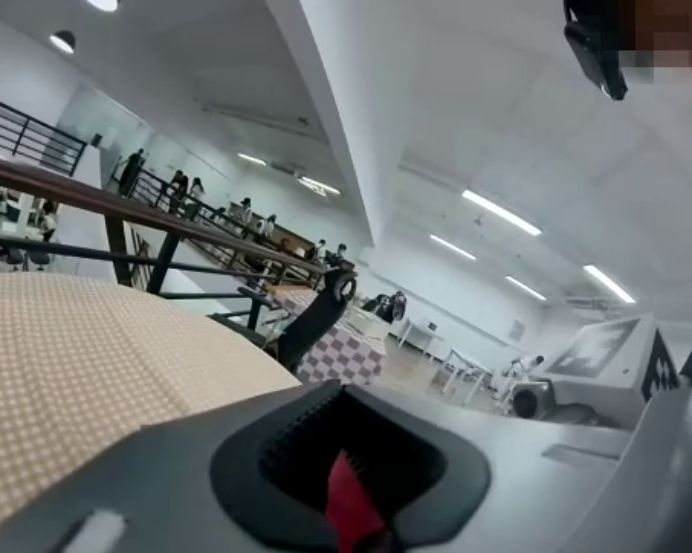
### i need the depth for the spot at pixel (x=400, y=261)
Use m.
6.40 metres

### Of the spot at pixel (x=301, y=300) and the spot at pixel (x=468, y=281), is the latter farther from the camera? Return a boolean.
true

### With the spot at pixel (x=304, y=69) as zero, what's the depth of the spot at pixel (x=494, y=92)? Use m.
0.81 metres

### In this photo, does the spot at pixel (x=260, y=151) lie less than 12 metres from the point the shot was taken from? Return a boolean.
true

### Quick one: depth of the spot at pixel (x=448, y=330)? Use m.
6.17 metres

